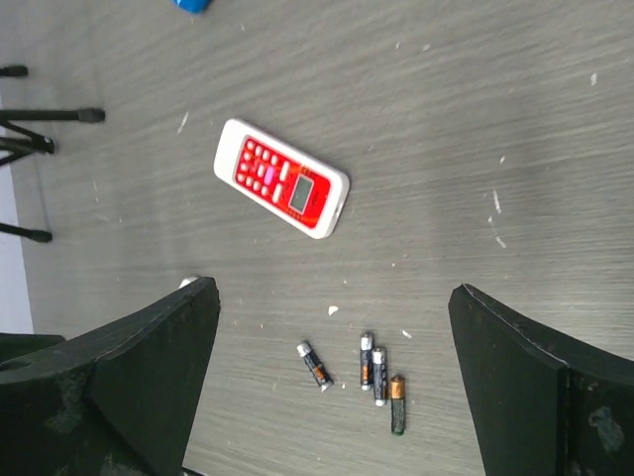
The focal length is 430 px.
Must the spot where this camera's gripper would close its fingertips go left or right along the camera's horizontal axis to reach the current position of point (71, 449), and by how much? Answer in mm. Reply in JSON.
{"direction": "left", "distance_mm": 45}

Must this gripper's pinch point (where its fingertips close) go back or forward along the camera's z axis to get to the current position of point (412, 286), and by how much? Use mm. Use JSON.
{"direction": "forward", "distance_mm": 152}

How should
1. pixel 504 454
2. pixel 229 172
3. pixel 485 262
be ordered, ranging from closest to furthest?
pixel 504 454
pixel 485 262
pixel 229 172

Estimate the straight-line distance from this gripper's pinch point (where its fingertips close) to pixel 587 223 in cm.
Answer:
17.2

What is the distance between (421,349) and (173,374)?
226 mm

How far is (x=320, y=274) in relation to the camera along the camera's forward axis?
1.148 feet

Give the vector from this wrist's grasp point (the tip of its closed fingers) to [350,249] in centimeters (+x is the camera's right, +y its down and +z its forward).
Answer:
(2.0, -0.9, 18.1)

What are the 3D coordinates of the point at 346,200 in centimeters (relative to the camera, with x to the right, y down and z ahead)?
(2.3, -2.8, 32.8)

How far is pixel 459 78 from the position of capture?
0.268 meters

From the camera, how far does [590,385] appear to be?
63 millimetres

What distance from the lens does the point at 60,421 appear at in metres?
0.068

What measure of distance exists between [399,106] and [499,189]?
90mm

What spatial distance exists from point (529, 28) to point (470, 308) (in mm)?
202

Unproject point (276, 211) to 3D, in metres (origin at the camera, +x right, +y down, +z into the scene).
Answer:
(-0.032, -0.021, 0.349)

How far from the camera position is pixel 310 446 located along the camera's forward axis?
1.233 ft

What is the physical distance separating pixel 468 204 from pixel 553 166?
0.180 ft

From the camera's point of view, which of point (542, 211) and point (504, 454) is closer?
point (504, 454)

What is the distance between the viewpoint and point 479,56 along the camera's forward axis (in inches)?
10.21

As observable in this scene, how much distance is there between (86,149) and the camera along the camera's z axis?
547 mm

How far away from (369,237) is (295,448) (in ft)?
0.689

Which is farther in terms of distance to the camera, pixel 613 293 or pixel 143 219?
pixel 143 219

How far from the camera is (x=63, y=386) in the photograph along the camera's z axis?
0.224 ft

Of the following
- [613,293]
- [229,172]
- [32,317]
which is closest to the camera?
[613,293]

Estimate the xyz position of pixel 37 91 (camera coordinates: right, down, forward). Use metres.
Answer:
(-0.384, -0.201, 0.609)

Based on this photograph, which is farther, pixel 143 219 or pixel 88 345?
pixel 143 219

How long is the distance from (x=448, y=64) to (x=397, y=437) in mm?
270

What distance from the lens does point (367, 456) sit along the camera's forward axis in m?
0.340
